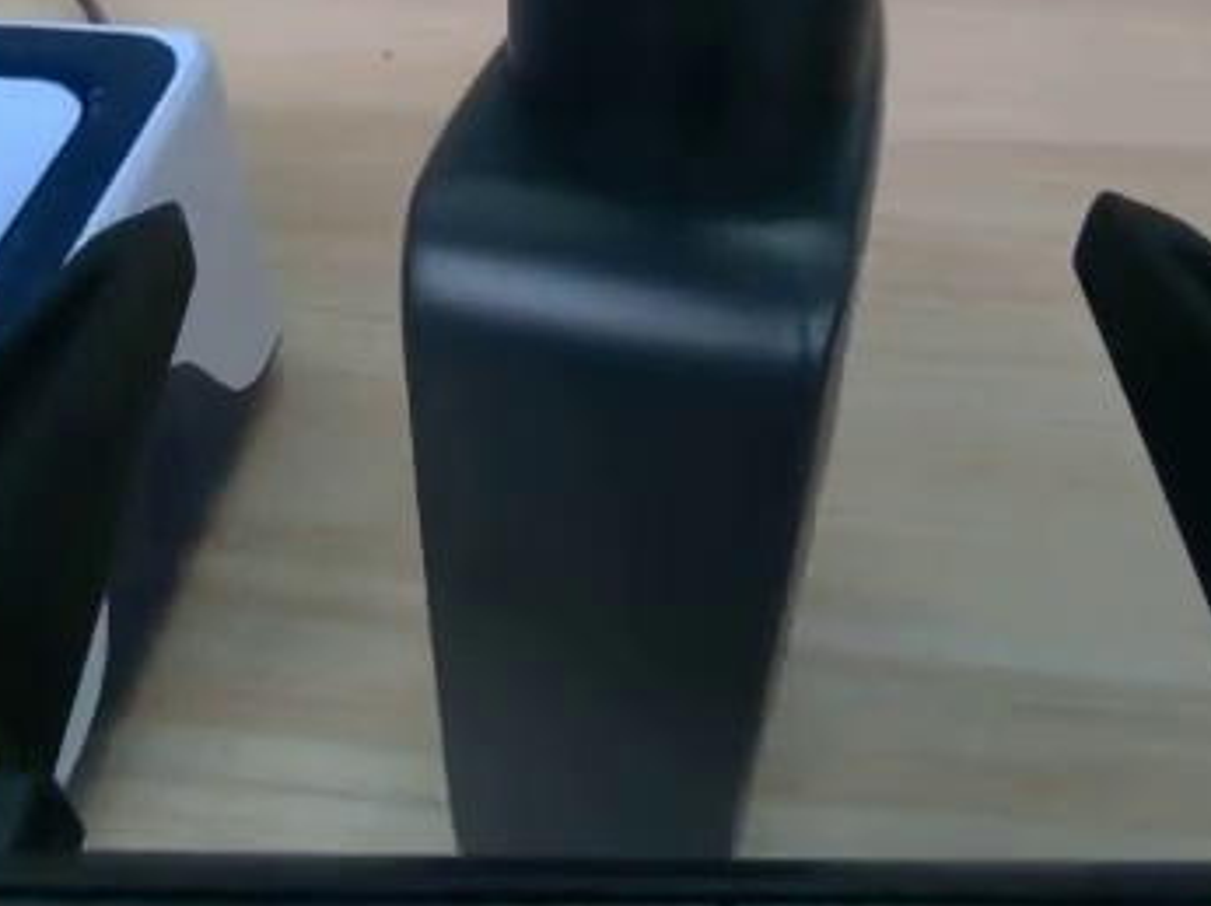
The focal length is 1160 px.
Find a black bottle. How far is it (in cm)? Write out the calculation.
Position in the image: (652, 320)
Edges: (408, 220), (860, 274)
Apparent size = √((860 - 408)² + (274 - 220)²) = 455 px
Physical size ≈ 3.6 cm
Depth = focal length · physical size / apparent size = 1160 · 3.6 / 455 = 9.2 cm
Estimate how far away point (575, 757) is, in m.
0.127
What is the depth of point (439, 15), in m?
0.358
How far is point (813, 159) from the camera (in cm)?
9.5
